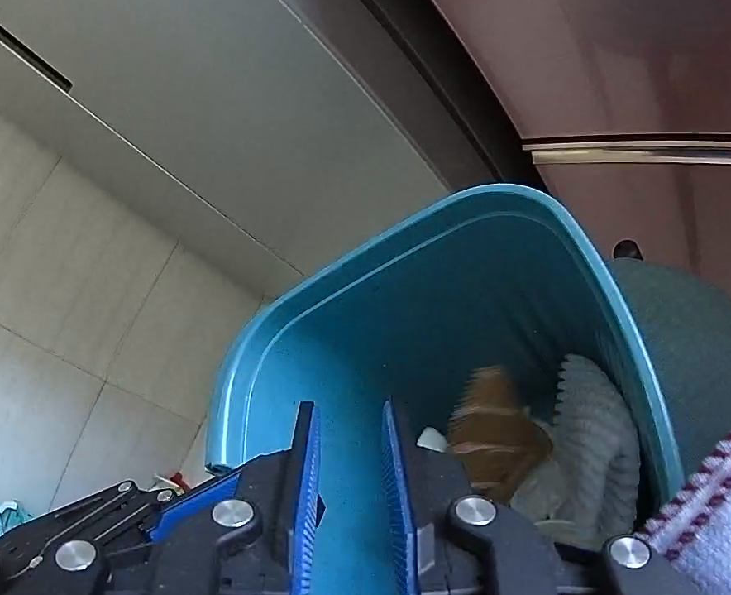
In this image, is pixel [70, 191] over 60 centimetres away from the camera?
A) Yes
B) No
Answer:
A)
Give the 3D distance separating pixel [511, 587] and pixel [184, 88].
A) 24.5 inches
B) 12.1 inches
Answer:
A)
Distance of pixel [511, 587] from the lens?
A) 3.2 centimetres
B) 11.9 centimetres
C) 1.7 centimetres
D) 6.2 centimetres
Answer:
D)
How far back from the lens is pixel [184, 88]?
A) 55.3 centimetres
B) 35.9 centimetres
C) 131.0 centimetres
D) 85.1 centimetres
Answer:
A)
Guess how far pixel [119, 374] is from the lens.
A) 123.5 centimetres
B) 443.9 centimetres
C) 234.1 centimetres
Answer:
A)
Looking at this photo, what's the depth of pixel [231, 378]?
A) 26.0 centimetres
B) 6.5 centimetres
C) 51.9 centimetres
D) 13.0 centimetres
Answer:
A)
